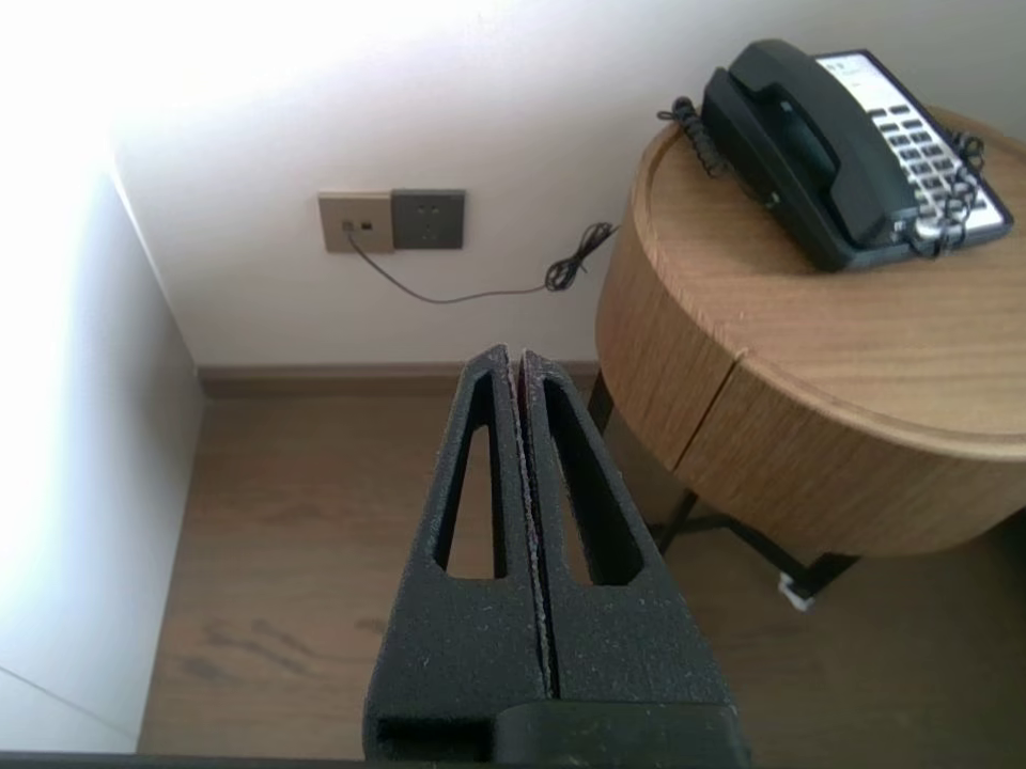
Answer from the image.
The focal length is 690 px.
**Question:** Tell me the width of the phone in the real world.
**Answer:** About 212 mm.

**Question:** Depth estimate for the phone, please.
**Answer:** About 469 mm.

